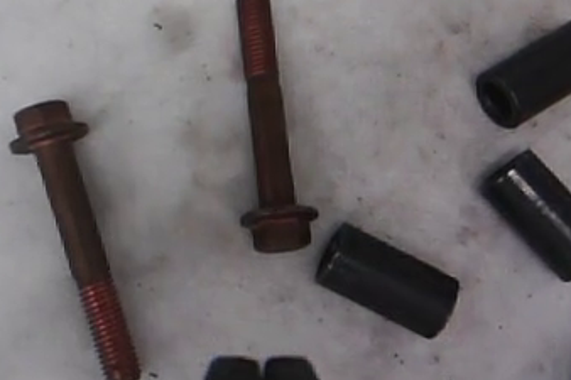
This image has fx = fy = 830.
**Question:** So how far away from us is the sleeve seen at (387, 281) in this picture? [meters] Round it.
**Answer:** 0.21

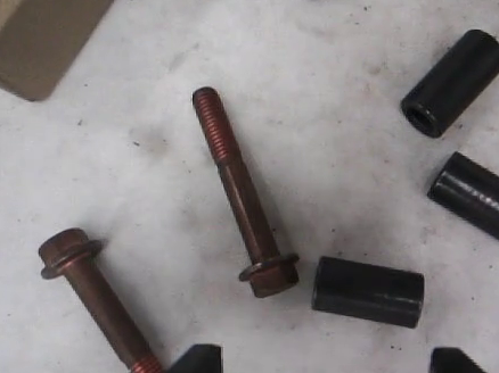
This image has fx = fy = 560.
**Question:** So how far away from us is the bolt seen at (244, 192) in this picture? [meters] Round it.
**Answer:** 0.18

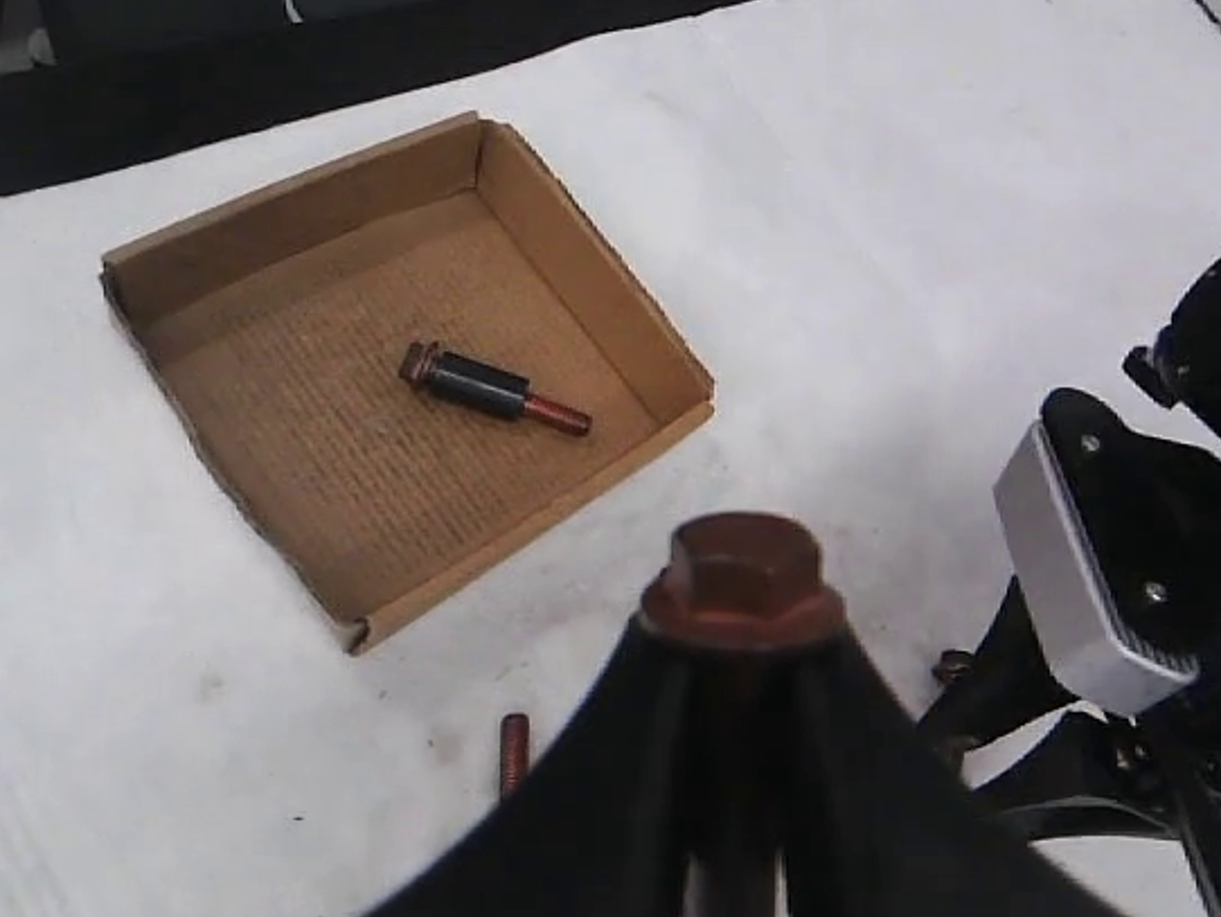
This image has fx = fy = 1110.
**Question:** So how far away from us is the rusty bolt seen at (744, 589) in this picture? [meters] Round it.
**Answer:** 0.10

